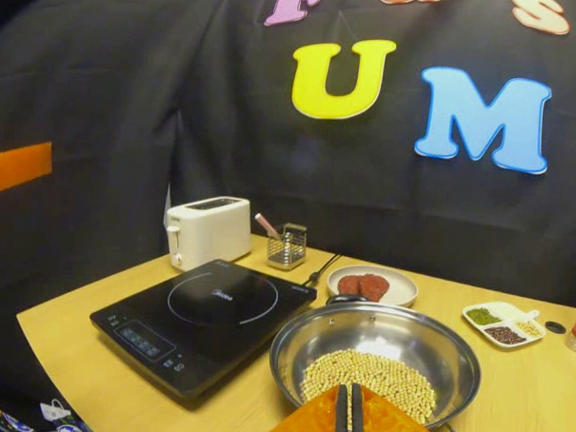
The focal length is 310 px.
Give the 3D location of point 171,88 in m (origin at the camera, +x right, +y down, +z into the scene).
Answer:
(-0.487, -0.590, 1.070)

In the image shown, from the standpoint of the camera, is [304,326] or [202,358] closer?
[202,358]

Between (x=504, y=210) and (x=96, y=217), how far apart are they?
154.2 centimetres

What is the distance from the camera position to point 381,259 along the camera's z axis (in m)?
0.856

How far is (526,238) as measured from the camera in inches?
24.14

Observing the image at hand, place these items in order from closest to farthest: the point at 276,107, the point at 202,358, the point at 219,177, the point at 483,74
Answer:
the point at 202,358 → the point at 483,74 → the point at 276,107 → the point at 219,177

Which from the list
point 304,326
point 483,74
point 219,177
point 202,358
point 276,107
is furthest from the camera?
point 219,177

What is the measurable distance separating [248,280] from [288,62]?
790 mm

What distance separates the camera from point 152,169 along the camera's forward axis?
112.5 centimetres

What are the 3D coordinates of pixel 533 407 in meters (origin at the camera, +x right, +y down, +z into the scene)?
(0.341, 0.304, 0.244)

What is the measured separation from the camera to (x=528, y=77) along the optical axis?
0.549m

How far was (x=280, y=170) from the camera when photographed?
3.224 ft

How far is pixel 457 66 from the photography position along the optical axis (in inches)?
25.84

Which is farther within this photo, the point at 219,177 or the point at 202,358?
the point at 219,177

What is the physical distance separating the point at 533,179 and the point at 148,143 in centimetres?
130.4

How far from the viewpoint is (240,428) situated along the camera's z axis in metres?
0.271

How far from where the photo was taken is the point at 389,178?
0.810m

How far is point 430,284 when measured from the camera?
69.5 cm

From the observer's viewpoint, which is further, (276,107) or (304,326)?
(276,107)

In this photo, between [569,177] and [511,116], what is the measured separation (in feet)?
0.777

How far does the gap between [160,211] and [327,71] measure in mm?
827

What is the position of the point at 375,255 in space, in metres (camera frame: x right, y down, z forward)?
(0.257, 0.130, 0.864)

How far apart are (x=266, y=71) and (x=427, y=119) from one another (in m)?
0.566
